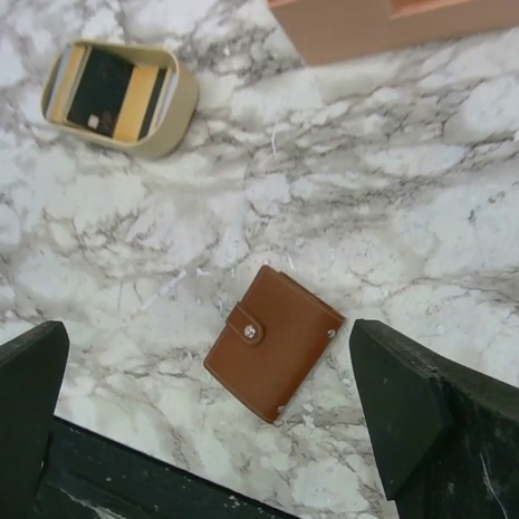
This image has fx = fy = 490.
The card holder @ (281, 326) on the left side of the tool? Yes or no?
No

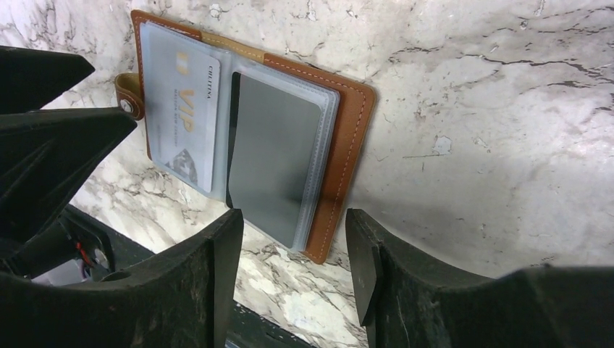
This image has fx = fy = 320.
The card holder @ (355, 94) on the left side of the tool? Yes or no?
No

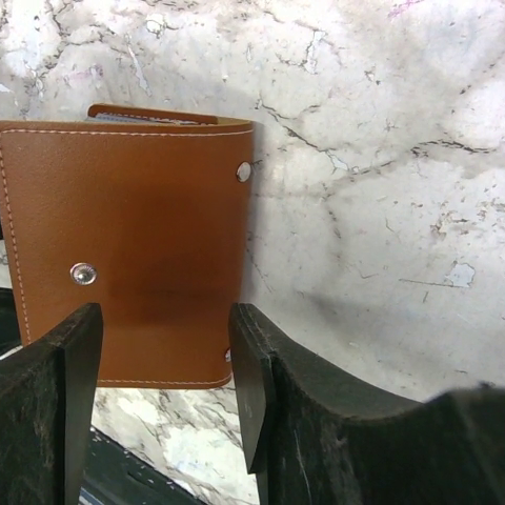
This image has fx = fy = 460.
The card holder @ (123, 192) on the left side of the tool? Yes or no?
Yes

